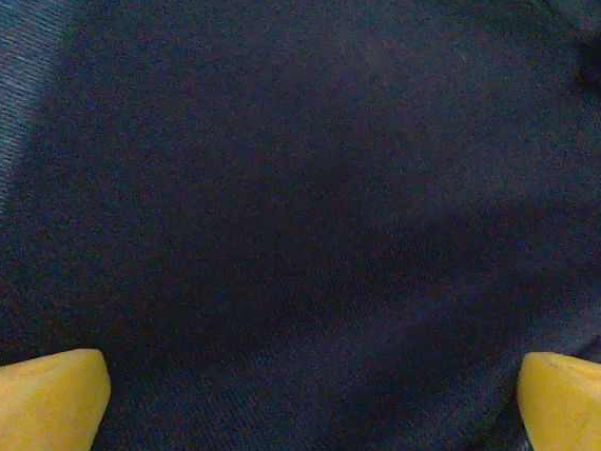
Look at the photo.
Query: Find the depth of the spot at (457, 409).
Result: The spot at (457, 409) sits about 126 millimetres away.
Query: Say whether the spot at (303, 431) is located less than 40 millimetres from the camera that shot this. Answer yes or no.
Result: No
Query: Give the 3D distance separating the spot at (74, 21) and the spot at (580, 82).
Result: Looks like 205 millimetres.
Query: How far does the camera sit from the spot at (362, 297)?
Result: Roughly 125 millimetres from the viewpoint.
Query: At what distance from the camera does the spot at (74, 21) appear?
Result: It's about 104 millimetres away.
Query: What's the camera's distance to the spot at (428, 273)?
Result: That's 137 millimetres.
Query: how far away is the spot at (580, 82) from the camera in this shot
Result: Somewhere near 187 millimetres.
